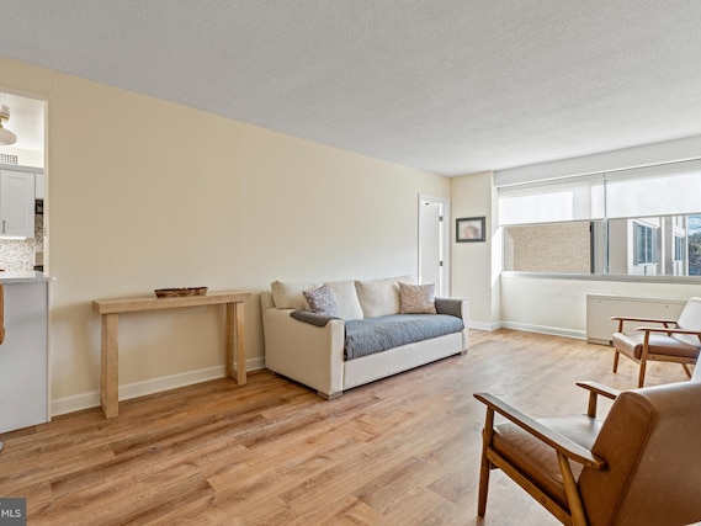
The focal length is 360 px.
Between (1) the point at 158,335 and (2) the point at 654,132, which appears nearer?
(1) the point at 158,335

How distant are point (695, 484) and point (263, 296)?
3.24m

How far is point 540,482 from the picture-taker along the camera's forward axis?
1323 mm

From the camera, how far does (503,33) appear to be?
7.41 feet

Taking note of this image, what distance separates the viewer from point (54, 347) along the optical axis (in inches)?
101

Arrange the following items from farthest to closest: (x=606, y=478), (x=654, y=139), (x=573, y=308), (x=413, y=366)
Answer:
(x=573, y=308) > (x=654, y=139) > (x=413, y=366) > (x=606, y=478)

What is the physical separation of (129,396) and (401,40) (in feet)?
11.1

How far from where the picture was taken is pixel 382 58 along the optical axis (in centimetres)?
250

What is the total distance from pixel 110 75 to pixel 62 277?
5.19ft

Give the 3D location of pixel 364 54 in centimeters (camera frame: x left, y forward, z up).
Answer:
(-9, 245, 143)

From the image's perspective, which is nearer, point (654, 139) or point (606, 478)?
point (606, 478)

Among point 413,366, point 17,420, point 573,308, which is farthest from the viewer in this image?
point 573,308

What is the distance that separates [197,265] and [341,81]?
6.71ft

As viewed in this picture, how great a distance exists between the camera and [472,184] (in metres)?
6.04

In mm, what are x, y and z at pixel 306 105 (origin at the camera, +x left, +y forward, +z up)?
(409, 3231, 1434)

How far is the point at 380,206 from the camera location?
507 centimetres

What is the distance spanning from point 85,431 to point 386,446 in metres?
2.00

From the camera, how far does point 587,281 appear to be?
5202 millimetres

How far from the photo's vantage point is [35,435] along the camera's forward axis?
2254 millimetres

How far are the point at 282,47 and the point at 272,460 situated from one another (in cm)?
259

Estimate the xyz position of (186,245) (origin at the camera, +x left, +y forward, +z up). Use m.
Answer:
(1.51, 3.21, 0.16)

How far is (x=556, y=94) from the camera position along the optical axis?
3097mm

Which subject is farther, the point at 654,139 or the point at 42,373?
the point at 654,139
